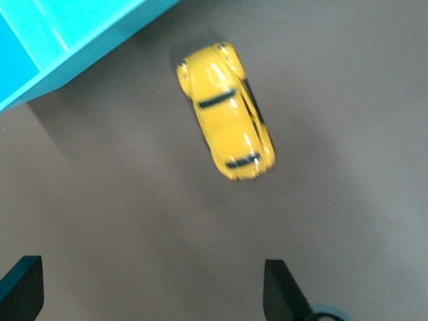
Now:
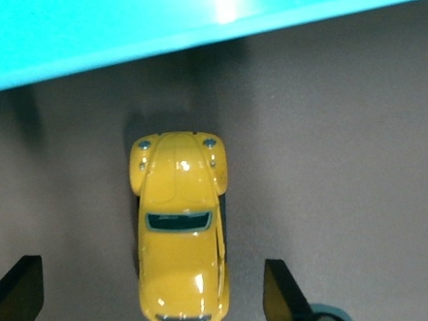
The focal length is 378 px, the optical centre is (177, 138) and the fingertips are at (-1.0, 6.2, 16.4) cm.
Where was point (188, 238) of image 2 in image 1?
[225, 107]
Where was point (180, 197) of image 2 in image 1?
[213, 85]
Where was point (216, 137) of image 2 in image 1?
[226, 42]
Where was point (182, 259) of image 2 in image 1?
[226, 121]
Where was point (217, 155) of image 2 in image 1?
[229, 52]
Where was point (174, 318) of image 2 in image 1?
[236, 160]
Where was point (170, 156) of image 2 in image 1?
[199, 63]
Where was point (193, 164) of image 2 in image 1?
[215, 63]
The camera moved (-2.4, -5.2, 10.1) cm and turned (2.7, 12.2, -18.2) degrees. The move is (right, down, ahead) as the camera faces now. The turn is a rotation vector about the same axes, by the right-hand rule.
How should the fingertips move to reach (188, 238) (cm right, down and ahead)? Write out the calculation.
In image 1: (225, 107)
Lens distortion: small
With the camera's turn undone = (225, 107) rotated by (-2.7, -12.2, 18.2) degrees = (150, 129)
Parallax in y = 129 - 238 = -109 px
Pixels from centre = 129 - 138 = -9 px
Depth = (focal length * move down - pixels from centre * move ahead) / parallax = (378 * (-5.2) - (-9) * 10.1) / (-109) = (-1965.6 - (-90.9)) / (-109) = -1874.7 / (-109) = 17.2 cm
Right of the camera = (x - centre x) * depth / focal length = (188 - 177) * 17.2 / 378 = 0.5 cm
Down from the camera = (y - centre y) * depth / focal length = (238 - 138) * 17.2 / 378 = 4.6 cm
From the fingertips = (right, down, depth) - fingertips = (0.5, 4.6, 17.2) - (-1.0, 6.2, 16.4) = (1.5, -1.6, 0.8) cm
Would the fingertips close on that exact spot? maybe
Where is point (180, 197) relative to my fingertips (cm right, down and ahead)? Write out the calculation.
In image 1: (213, 85)
Lens distortion: small
With the camera's turn undone = (213, 85) rotated by (-2.7, -12.2, 18.2) degrees = (145, 104)
Parallax in y = 104 - 197 = -93 px
Pixels from centre = 104 - 138 = -34 px
Depth = (focal length * move down - pixels from centre * move ahead) / parallax = (378 * (-5.2) - (-34) * 10.1) / (-93) = (-1965.6 - (-343.4)) / (-93) = -1622.2 / (-93) = 17.4 cm
Right of the camera = (x - centre x) * depth / focal length = (180 - 177) * 17.4 / 378 = 0.1 cm
Down from the camera = (y - centre y) * depth / focal length = (197 - 138) * 17.4 / 378 = 2.7 cm
From the fingertips = (right, down, depth) - fingertips = (0.1, 2.7, 17.4) - (-1.0, 6.2, 16.4) = (1.1, -3.5, 1.0) cm
Would the fingertips close on that exact spot? no
